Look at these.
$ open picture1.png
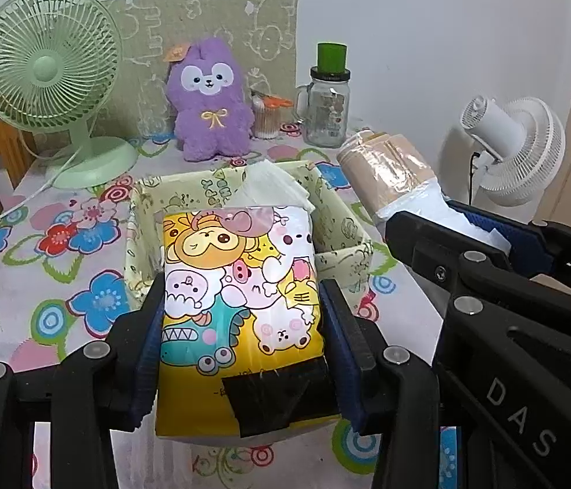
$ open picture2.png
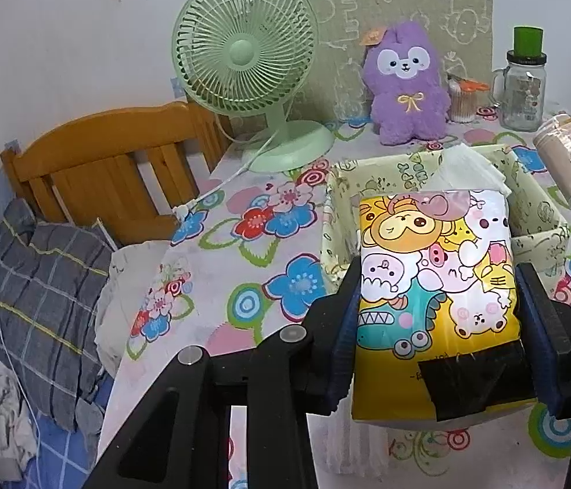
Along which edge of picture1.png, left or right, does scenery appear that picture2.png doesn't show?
right
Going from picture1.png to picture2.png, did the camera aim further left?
yes
